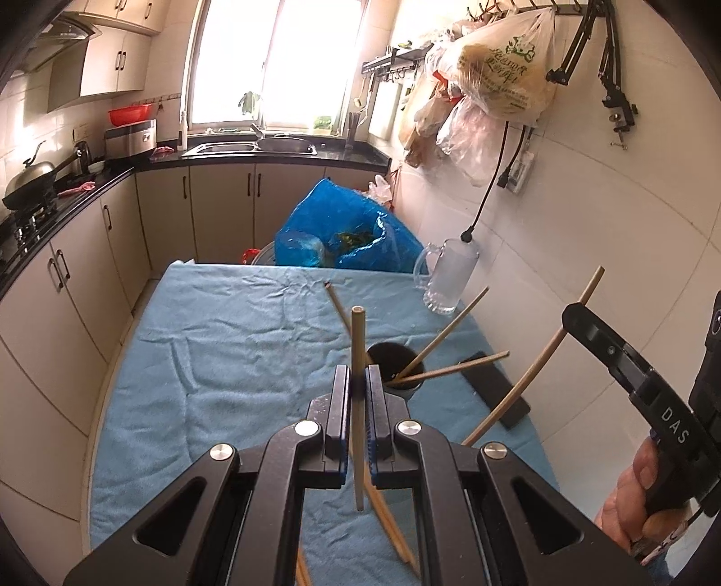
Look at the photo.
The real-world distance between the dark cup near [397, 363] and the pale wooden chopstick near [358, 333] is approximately 260mm.
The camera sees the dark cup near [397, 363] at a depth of 373mm.
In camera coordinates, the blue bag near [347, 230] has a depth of 899mm.
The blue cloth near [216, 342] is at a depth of 418mm.
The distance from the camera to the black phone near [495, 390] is 445mm.
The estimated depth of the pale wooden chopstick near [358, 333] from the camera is 129mm.
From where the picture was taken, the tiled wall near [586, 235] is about 405mm away.
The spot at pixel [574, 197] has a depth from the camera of 417mm.
